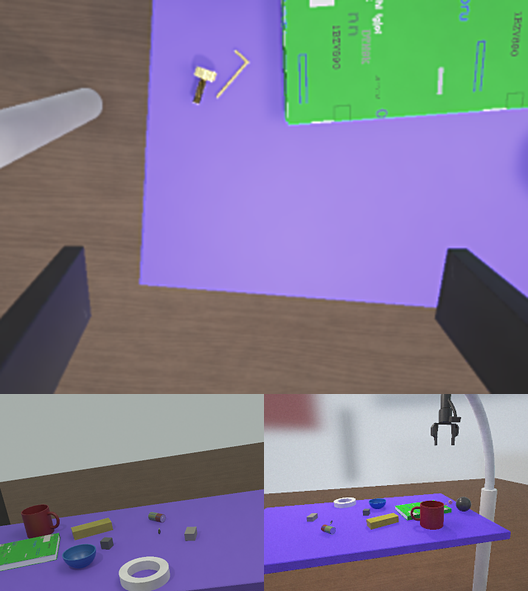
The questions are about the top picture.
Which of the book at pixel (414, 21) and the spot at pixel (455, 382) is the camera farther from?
the spot at pixel (455, 382)
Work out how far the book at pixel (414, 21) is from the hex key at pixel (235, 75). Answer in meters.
0.157 m
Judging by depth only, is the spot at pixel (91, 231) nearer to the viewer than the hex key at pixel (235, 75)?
nope
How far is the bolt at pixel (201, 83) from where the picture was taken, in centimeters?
36.3 cm
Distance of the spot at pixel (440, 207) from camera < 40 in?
yep
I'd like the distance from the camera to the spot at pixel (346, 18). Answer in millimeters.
353 mm
